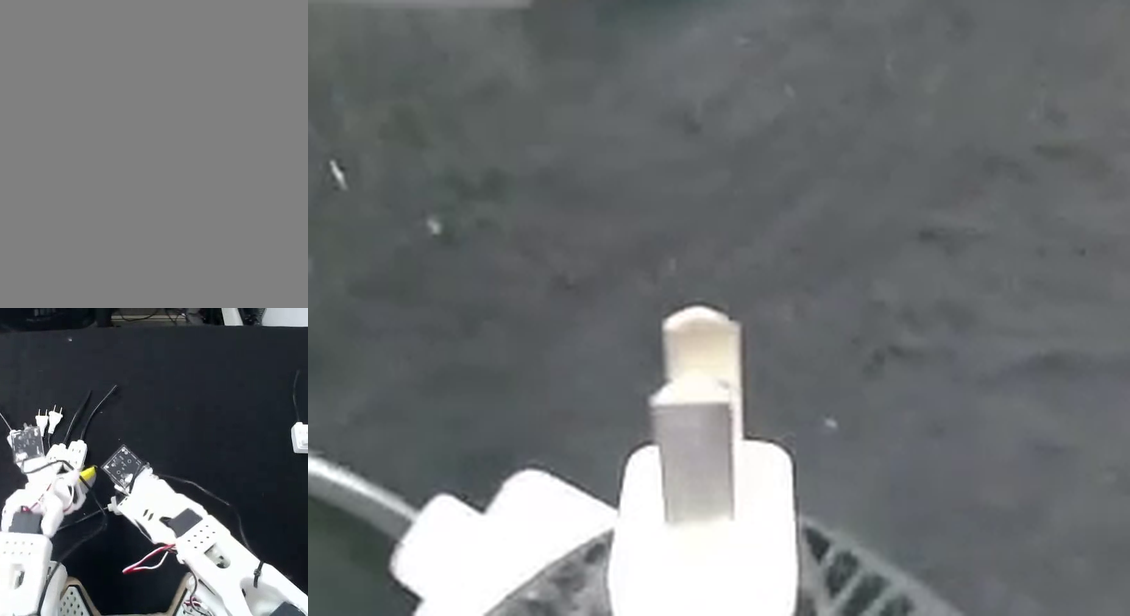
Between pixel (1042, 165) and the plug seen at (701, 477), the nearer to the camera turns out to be the plug seen at (701, 477).
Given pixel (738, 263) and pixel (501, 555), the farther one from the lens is pixel (738, 263).
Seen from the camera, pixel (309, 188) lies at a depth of 17.3 centimetres.
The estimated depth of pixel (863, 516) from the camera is 16.7 centimetres.
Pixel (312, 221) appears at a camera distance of 17.2 centimetres.
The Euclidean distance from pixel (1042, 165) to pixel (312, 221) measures 10.2 centimetres.
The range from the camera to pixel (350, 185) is 17.4 centimetres.
